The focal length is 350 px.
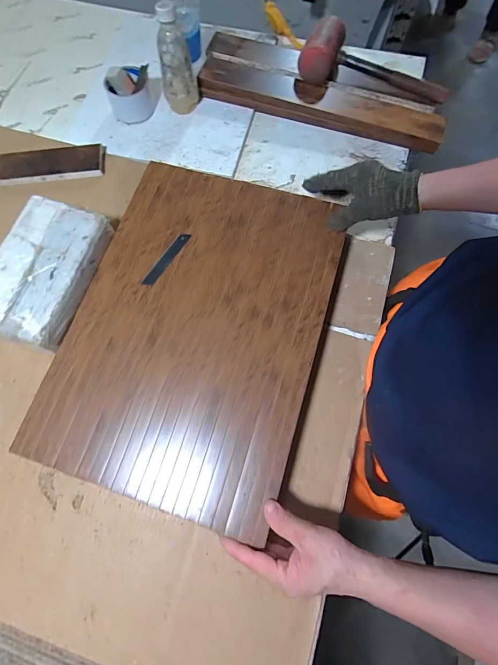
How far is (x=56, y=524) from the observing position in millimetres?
457

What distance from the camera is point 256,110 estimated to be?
65.4cm

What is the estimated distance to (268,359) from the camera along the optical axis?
45.1 cm

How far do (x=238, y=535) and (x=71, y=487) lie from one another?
0.238 m

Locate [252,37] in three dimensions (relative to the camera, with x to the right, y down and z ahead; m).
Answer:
(0.008, -0.616, 0.699)

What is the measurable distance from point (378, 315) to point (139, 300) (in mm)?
352

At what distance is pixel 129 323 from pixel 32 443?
0.186 metres

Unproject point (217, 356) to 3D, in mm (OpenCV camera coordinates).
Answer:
(-41, 30, 452)

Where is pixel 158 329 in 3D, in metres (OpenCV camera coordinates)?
(-0.122, -0.006, 0.465)

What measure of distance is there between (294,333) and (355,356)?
11.6cm

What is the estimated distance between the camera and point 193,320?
46.6 centimetres

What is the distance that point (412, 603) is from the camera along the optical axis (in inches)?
13.72

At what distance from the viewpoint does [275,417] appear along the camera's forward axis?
1.415ft

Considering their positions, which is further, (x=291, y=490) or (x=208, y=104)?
(x=208, y=104)

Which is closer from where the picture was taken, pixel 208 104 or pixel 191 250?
pixel 191 250

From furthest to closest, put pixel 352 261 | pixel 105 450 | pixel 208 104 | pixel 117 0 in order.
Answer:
pixel 117 0 > pixel 208 104 > pixel 352 261 > pixel 105 450

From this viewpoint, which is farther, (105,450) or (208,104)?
(208,104)

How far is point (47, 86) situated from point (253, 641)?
0.989 meters

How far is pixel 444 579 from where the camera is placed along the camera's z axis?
0.358 m

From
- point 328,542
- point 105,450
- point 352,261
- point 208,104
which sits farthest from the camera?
point 208,104

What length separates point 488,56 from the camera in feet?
5.850

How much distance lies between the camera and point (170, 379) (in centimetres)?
44.7

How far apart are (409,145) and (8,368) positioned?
0.762m
